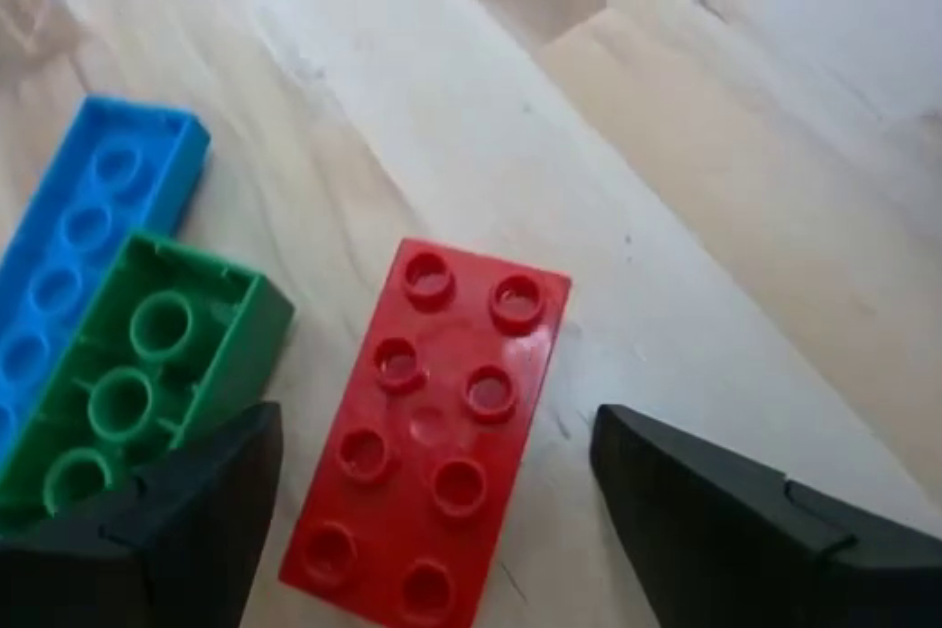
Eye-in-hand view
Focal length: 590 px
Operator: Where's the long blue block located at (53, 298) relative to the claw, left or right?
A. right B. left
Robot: B. left
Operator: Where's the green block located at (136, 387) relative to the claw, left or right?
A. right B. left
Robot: B. left
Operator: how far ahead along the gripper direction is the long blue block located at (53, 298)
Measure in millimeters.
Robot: 16 mm.
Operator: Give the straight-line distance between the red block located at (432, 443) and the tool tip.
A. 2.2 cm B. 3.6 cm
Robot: A. 2.2 cm
